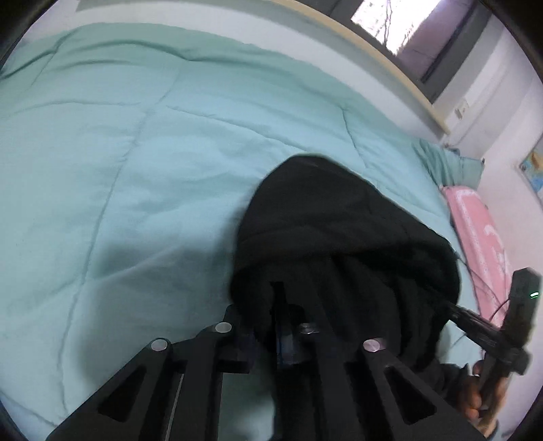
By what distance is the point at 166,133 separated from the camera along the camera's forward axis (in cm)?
18.1

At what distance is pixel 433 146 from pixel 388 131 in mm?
240

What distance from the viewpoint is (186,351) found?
2.75 inches

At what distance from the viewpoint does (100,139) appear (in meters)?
0.140

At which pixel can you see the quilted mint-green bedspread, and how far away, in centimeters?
[135, 142], 15.9 centimeters

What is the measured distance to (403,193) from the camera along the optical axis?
368 millimetres

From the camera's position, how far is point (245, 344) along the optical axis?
78 millimetres

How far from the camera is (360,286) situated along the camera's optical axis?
0.165 metres

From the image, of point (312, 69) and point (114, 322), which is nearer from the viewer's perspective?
point (114, 322)

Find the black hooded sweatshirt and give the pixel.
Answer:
(339, 237)

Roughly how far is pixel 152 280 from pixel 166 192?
2.84 inches

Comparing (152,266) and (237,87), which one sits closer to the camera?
(152,266)

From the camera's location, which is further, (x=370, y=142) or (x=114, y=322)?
(x=370, y=142)

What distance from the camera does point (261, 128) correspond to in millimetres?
255

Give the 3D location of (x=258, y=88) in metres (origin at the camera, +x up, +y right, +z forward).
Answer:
(0.255, -0.017, 0.308)

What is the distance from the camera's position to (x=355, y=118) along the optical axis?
0.444 meters

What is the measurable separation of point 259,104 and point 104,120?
0.222 meters

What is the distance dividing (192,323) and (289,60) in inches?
21.41

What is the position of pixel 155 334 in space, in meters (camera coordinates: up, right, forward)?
(-0.059, -0.067, 0.103)
